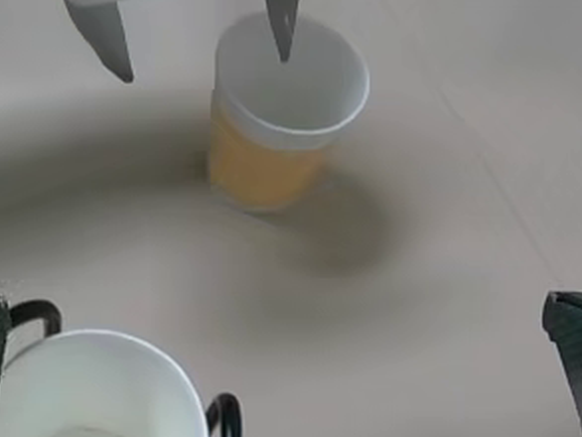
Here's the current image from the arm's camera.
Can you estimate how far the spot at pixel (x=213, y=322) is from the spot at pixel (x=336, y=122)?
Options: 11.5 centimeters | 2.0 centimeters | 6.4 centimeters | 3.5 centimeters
11.5 centimeters
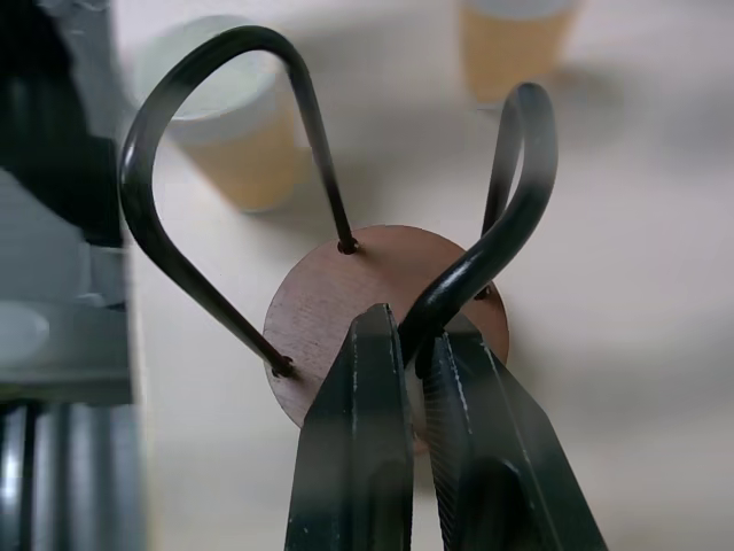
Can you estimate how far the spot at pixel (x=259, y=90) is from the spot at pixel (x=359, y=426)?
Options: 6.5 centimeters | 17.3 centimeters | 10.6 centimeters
17.3 centimeters
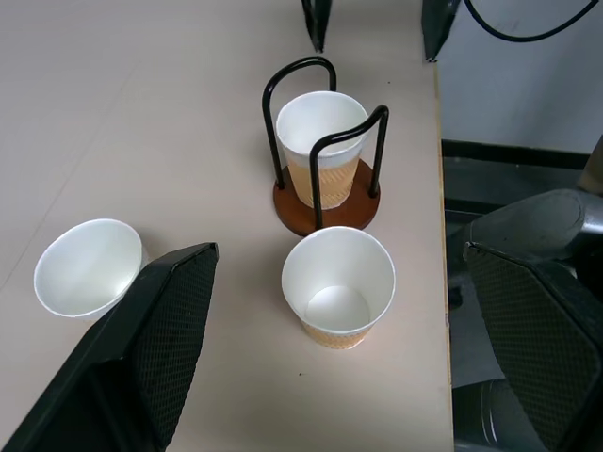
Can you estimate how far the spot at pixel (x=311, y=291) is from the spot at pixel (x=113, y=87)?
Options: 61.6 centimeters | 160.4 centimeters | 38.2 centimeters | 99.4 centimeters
38.2 centimeters
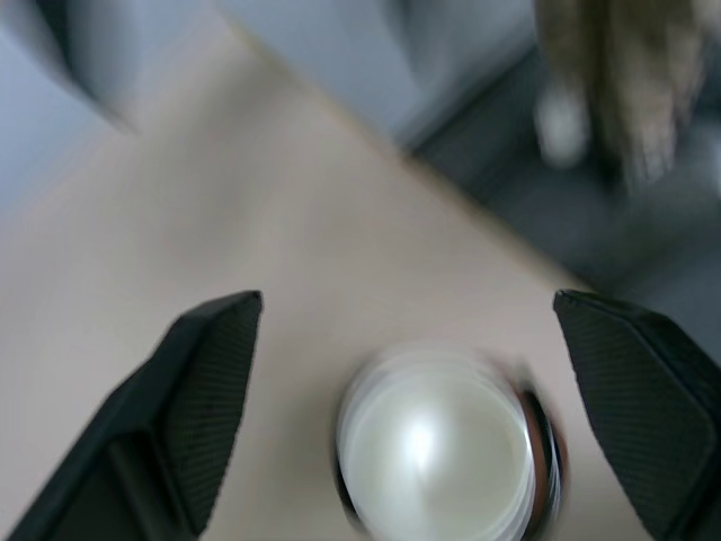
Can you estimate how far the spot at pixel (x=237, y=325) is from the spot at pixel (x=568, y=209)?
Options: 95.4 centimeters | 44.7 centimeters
95.4 centimeters
